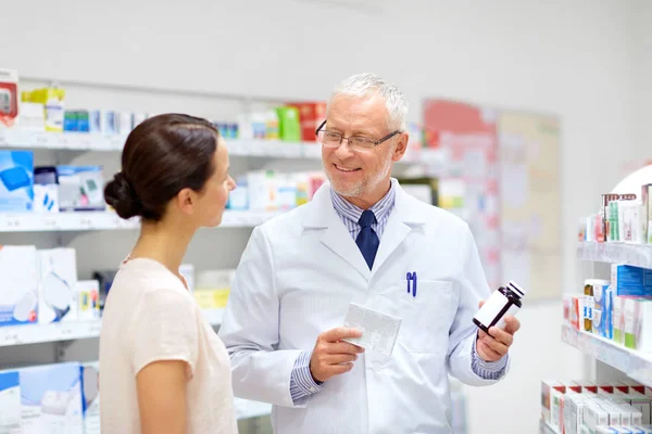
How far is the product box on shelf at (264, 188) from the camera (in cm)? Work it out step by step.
Edges: (261, 171), (261, 211)
True span ≈ 21.9 cm
Span in the image = 211 - 171 = 40 px
Focal length ≈ 720 px
Distance from the camera = focal length × true span / span in the image = 720 × 21.9 / 40 = 394.2 cm
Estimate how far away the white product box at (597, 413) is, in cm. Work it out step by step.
Edges: (592, 399), (592, 432)
True span ≈ 9.8 cm
Span in the image = 432 - 399 = 33 px
Distance from the camera = focal length × true span / span in the image = 720 × 9.8 / 33 = 213.8 cm
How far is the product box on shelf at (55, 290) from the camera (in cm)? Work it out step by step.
Edges: (57, 247), (58, 321)
True span ≈ 34.0 cm
Span in the image = √((58 - 57)² + (321 - 247)²) = 74 px
Distance from the camera = focal length × true span / span in the image = 720 × 34.0 / 74 = 330.8 cm
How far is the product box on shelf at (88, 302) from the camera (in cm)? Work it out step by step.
Edges: (87, 280), (89, 319)
True span ≈ 18.6 cm
Span in the image = √((89 - 87)² + (319 - 280)²) = 39 px
Distance from the camera = focal length × true span / span in the image = 720 × 18.6 / 39 = 343.4 cm
